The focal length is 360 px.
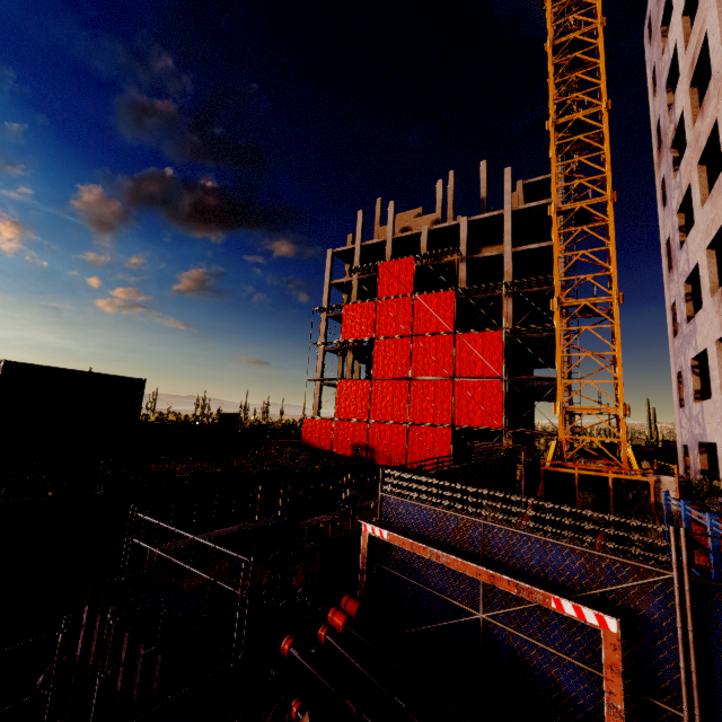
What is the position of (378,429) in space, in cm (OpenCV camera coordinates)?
(161, 630, 3331)

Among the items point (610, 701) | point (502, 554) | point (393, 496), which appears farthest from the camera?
point (393, 496)

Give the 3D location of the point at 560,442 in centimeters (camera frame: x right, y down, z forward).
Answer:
(896, 368, 1625)

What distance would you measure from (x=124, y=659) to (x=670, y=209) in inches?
1159

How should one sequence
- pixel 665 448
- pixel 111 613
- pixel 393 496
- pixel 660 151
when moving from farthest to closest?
1. pixel 665 448
2. pixel 660 151
3. pixel 393 496
4. pixel 111 613

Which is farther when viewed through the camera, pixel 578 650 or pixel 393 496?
pixel 393 496

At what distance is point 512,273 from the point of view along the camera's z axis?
105 ft

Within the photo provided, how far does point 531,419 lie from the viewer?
4309 centimetres

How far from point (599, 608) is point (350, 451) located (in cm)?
3181

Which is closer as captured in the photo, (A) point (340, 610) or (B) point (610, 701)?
(B) point (610, 701)

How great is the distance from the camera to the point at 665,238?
22.1m

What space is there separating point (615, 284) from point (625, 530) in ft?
33.9

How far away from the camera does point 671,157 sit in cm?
1994

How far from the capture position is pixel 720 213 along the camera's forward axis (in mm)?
13609

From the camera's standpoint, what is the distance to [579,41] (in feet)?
65.0

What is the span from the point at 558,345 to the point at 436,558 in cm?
1509

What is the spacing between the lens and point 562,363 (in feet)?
61.9

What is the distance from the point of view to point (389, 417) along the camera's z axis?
1297 inches

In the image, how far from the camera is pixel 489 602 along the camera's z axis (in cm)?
462

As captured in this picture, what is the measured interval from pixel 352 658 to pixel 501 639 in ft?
6.57

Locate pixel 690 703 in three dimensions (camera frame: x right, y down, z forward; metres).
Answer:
(2.81, 2.92, 3.08)

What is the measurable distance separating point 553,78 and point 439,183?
74.6ft

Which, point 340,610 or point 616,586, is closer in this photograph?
point 616,586
